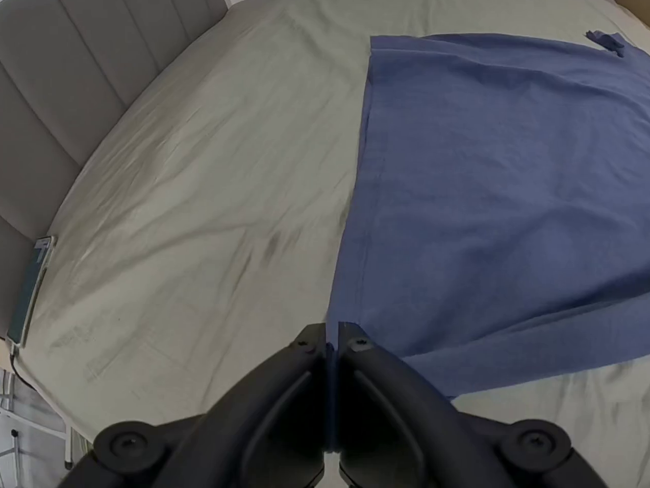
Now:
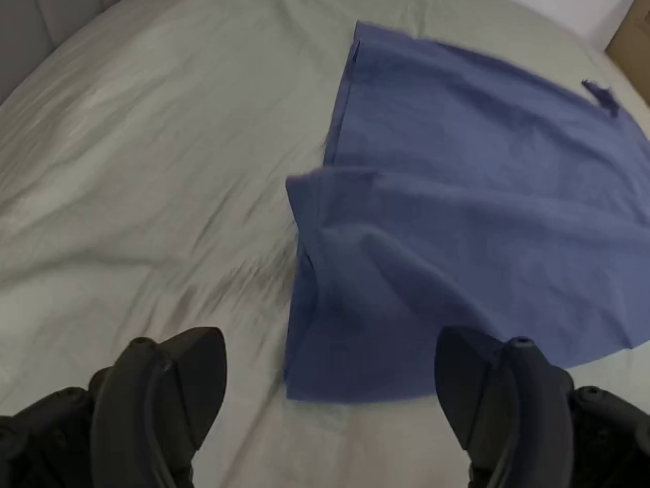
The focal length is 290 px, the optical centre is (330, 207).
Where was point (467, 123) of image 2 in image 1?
[469, 93]
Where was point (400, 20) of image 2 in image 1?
[408, 27]
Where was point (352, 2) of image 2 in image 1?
[366, 22]
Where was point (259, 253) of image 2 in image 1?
[322, 204]
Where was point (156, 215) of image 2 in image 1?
[247, 196]
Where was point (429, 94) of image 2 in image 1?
[435, 78]
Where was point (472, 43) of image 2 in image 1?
[473, 28]
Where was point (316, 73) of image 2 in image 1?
[346, 84]
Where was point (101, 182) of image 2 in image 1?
[200, 185]
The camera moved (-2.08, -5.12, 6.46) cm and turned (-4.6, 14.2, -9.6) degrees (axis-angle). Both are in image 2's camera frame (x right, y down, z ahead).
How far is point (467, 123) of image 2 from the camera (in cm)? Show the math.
Match in image 1: (469, 93)
Lens distortion: too large to triangulate
Depth ≈ 23.2 cm
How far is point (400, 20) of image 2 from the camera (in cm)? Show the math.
Match in image 1: (408, 27)
Lens distortion: too large to triangulate
Depth ≈ 35.3 cm
